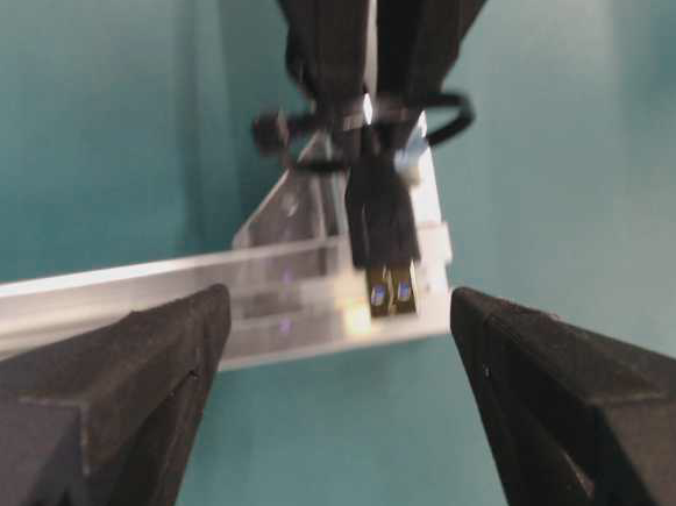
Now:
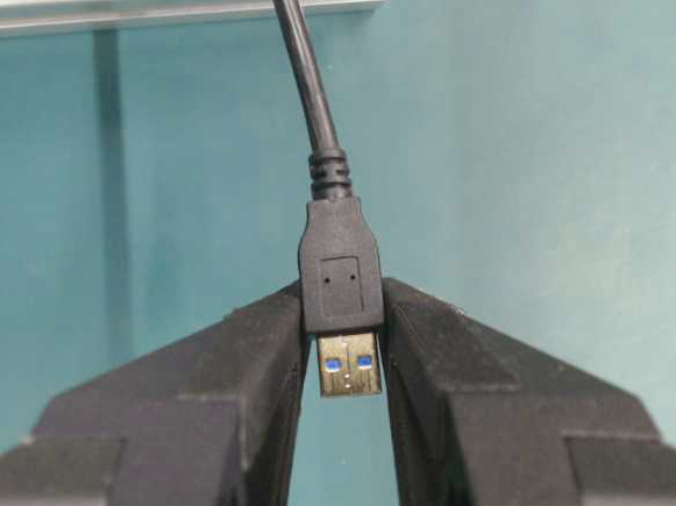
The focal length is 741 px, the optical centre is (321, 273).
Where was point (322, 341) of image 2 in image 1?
moved
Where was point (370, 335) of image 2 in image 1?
moved
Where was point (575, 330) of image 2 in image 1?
out of view
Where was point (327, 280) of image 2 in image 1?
moved
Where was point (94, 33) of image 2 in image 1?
hidden
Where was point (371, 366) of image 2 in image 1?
moved
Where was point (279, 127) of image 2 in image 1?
[347, 453]
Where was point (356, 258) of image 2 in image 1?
moved
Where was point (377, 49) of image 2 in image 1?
[440, 369]
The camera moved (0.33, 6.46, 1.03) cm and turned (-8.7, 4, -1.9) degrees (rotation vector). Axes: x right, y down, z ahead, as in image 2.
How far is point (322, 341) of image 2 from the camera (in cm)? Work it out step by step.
Match in image 1: it moved, so can't triangulate
Depth by eye ≈ 12.9 cm
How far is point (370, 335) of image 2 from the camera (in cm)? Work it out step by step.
Match in image 1: it moved, so can't triangulate
Depth by eye ≈ 13.0 cm
